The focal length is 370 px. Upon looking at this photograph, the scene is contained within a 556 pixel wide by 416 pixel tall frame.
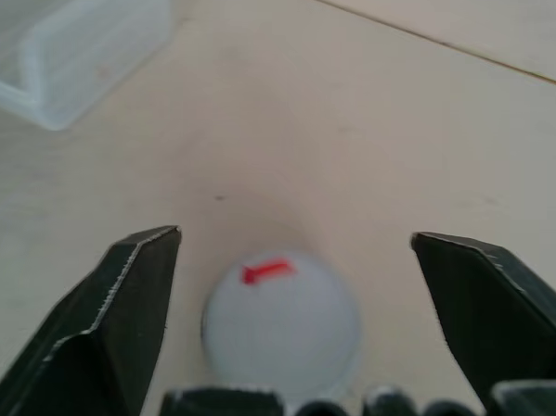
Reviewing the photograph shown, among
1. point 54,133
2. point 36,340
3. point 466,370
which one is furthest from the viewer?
point 54,133

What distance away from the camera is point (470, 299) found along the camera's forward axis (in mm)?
77

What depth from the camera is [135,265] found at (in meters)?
0.070

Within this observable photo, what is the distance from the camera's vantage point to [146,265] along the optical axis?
0.247 feet

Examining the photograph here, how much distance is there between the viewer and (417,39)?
0.246m

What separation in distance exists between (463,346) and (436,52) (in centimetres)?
21.5

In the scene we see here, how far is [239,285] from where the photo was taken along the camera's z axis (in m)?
0.129

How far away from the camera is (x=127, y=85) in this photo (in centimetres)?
20.8

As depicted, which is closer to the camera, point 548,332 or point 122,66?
point 548,332

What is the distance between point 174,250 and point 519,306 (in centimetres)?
7.7

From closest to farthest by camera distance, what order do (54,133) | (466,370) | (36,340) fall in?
(36,340) < (466,370) < (54,133)

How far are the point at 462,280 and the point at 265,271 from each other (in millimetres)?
71

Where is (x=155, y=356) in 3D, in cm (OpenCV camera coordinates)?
(-2.6, 3.2, 7.8)

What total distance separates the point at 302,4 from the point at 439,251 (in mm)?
240

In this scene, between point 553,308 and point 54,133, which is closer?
point 553,308

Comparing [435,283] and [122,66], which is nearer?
[435,283]

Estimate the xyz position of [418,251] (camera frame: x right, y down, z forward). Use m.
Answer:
(0.038, 0.012, 0.100)

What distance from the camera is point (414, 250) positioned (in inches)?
4.00

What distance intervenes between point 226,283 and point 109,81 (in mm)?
147

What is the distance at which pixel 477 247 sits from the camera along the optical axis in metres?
0.076

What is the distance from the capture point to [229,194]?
6.41 inches

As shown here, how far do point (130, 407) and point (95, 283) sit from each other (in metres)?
0.023

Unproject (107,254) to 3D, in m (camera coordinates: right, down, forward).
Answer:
(-0.033, 0.009, 0.071)
